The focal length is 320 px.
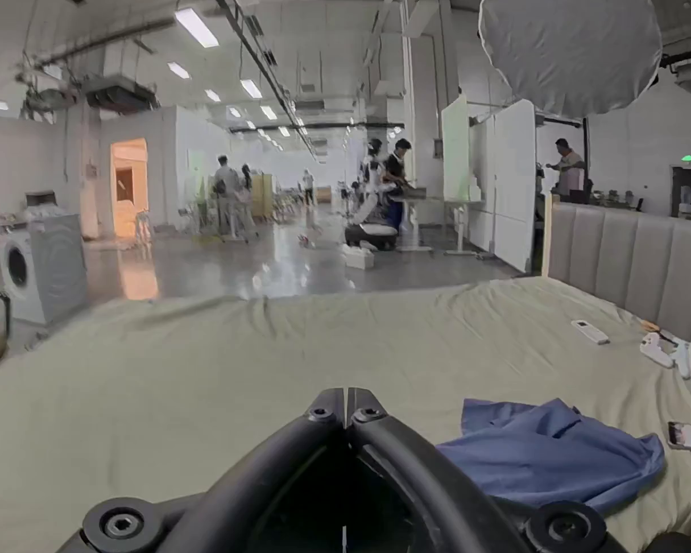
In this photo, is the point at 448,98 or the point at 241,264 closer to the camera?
the point at 241,264

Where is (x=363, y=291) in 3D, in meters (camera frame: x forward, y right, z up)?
(2.827, 0.159, -0.128)

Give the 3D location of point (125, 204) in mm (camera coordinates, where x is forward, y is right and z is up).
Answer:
(6307, -5127, 1584)

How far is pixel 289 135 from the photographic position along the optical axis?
7290 millimetres

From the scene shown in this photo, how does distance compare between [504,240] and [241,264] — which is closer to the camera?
[504,240]

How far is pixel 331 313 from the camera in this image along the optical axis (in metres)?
1.061

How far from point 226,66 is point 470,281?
7.468 m

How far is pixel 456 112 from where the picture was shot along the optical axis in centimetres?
401.8

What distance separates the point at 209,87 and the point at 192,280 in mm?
5893

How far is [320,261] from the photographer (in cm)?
398.5

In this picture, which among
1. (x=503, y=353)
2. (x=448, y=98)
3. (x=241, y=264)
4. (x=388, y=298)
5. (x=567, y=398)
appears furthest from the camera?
(x=448, y=98)

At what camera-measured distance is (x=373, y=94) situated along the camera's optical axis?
23.379ft

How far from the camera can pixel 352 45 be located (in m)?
6.863

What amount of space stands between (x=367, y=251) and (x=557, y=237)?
7.851 feet

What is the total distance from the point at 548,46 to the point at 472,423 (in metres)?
1.452

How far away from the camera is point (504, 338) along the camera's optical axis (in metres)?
0.823

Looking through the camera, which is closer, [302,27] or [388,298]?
[388,298]

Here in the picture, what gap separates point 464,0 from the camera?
16.303ft

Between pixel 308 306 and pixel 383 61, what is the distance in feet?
25.020

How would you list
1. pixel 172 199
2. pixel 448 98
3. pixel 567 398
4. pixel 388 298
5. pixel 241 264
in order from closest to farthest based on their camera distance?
pixel 567 398 < pixel 388 298 < pixel 241 264 < pixel 448 98 < pixel 172 199

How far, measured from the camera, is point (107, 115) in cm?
573.5

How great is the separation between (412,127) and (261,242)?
3.663 meters

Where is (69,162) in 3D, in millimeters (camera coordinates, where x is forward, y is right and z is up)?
(5277, -6312, 2429)
